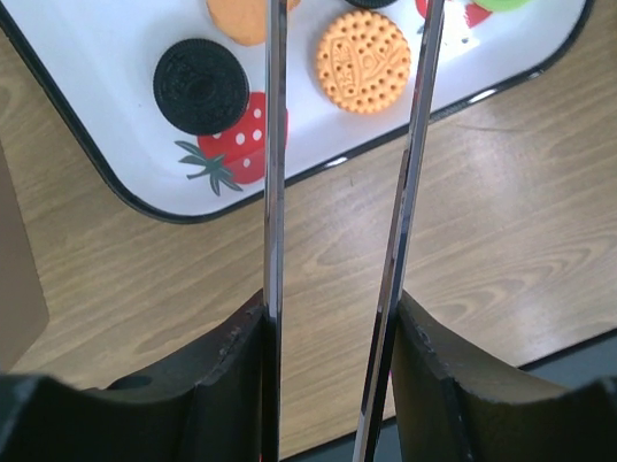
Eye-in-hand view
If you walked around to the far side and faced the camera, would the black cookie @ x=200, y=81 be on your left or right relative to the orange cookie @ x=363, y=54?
Right.
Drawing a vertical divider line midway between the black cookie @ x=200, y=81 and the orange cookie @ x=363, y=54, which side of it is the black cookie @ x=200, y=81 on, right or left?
Left.
